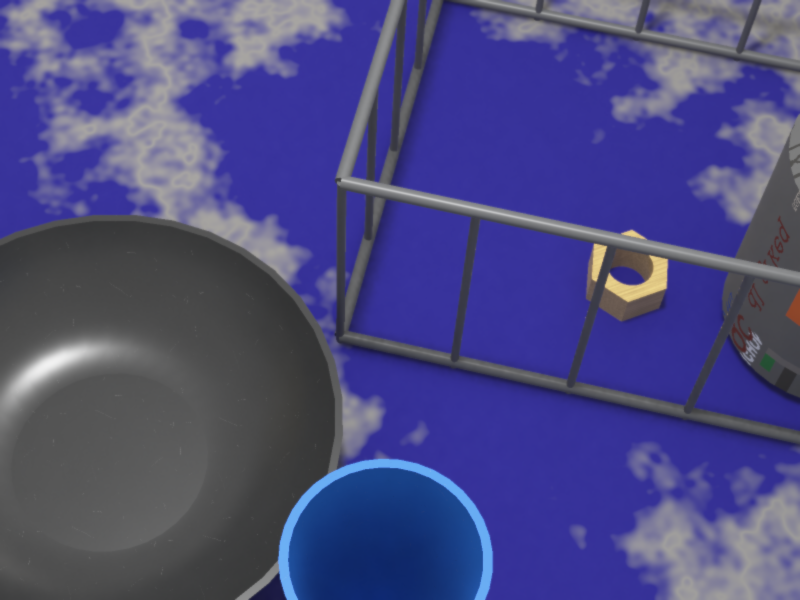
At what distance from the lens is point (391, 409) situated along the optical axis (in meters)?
0.607

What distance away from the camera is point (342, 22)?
0.714 meters

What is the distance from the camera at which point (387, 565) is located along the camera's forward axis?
1.741 feet

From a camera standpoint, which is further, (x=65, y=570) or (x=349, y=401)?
(x=349, y=401)

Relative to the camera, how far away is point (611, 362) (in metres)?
0.623

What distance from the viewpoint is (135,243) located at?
1.988 feet

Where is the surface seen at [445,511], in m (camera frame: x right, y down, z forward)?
(0.015, 0.070, 0.481)

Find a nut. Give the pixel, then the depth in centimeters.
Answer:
(628, 295), 62.0 centimeters

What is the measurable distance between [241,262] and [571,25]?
0.225m

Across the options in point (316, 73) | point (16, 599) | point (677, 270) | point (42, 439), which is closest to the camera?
point (16, 599)

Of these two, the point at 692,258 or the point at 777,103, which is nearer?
the point at 692,258

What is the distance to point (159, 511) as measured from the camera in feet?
1.889

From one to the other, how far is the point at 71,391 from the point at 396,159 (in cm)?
18.1

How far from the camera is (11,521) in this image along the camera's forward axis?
57.1 cm

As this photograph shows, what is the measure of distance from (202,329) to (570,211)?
17.6 centimetres

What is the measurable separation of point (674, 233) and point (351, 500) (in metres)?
0.242

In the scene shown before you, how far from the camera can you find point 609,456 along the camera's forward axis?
60.0 cm

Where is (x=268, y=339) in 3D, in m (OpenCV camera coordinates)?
(-0.054, 0.016, 0.596)
